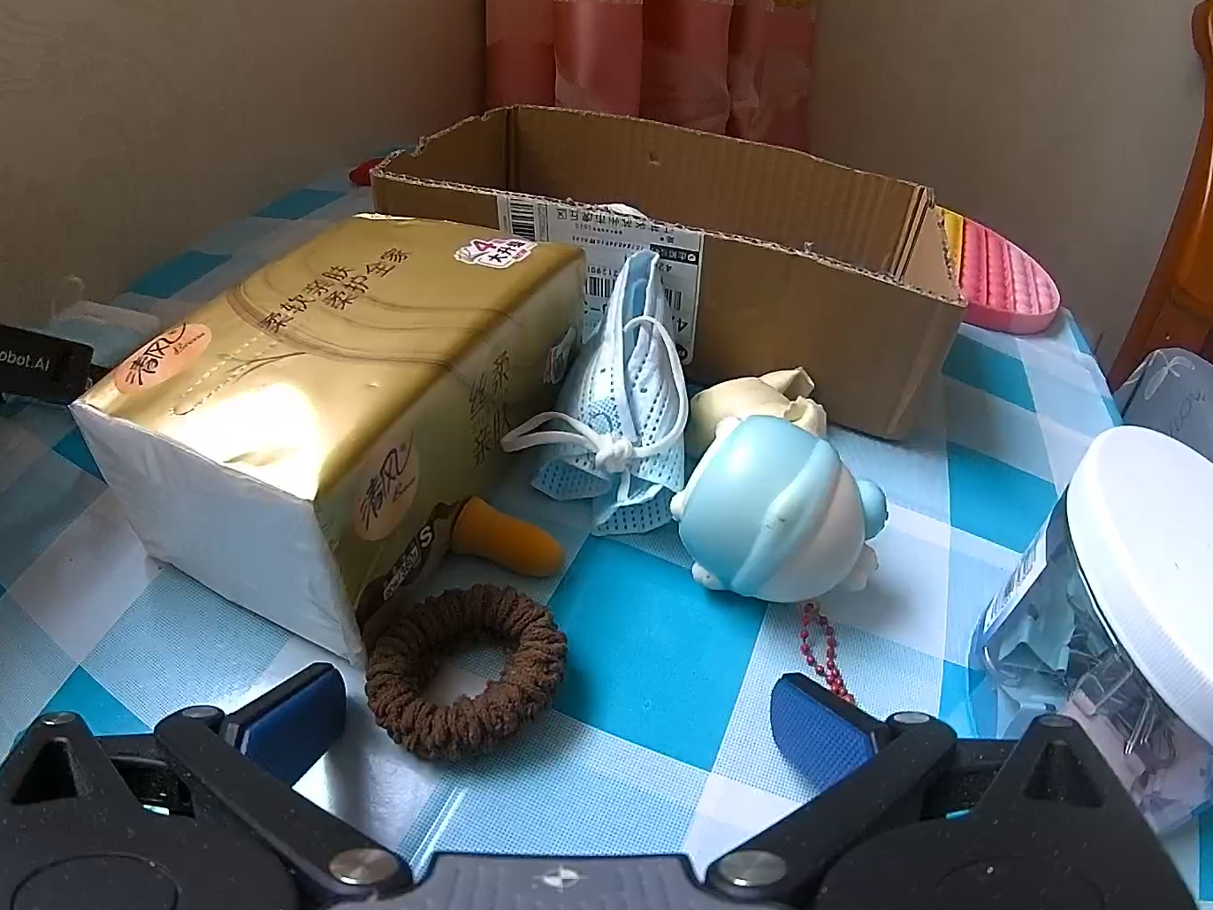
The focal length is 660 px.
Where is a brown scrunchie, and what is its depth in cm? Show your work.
Position in the image: (447, 621)
Edges: (380, 725), (550, 614)
Size in the image = √((550 − 380)² + (725 − 614)²) = 203 px
Actual size ≈ 4.6 cm
Distance = focal length × actual size ÷ size in the image = 660 × 4.6 ÷ 203 = 15.0 cm
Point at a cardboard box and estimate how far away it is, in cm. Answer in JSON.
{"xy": [796, 257], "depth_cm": 18.9}
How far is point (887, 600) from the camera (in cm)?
17.3
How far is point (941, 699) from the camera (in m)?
0.151
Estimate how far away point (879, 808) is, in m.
0.071
